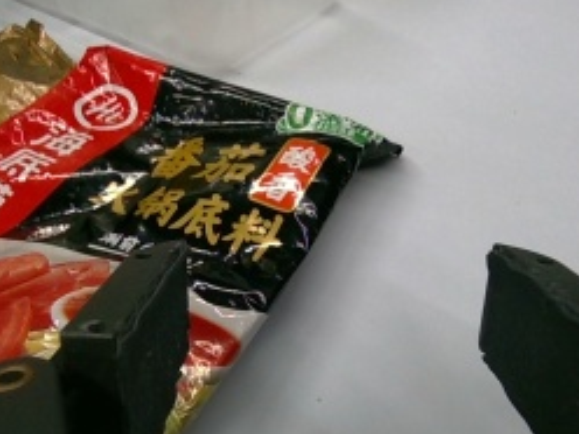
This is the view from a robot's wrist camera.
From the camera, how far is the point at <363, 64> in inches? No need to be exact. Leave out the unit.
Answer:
11
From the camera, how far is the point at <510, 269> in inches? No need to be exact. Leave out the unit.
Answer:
3
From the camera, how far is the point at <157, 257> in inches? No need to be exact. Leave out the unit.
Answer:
4
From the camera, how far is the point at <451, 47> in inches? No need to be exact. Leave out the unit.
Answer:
11
